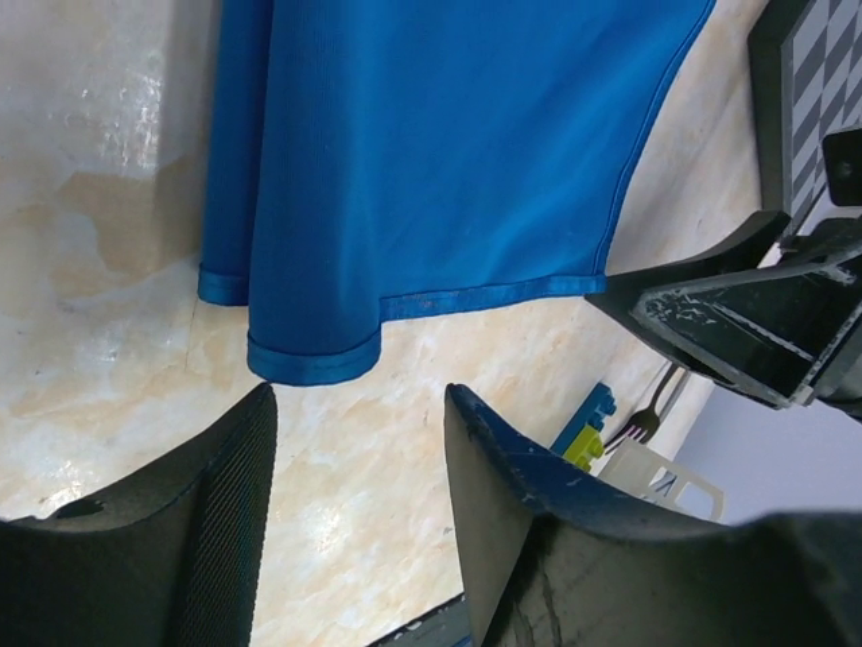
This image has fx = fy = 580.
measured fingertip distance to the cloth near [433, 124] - 9.5 cm
